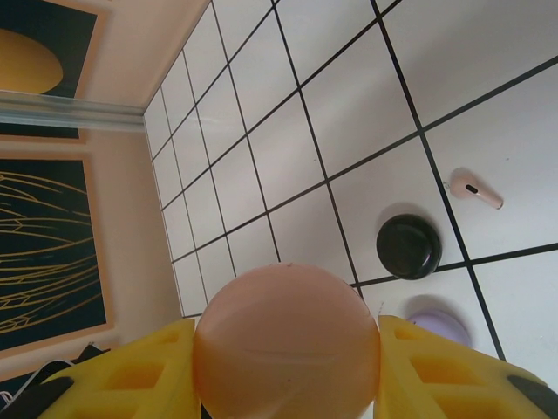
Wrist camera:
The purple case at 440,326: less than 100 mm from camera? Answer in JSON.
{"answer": false}
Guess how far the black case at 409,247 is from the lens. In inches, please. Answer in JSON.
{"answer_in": 9.9}
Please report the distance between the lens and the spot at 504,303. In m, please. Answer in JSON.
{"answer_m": 0.221}
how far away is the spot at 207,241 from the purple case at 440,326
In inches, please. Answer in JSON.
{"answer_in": 14.1}
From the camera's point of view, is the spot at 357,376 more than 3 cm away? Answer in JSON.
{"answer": true}
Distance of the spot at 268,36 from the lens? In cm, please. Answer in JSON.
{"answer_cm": 37.5}
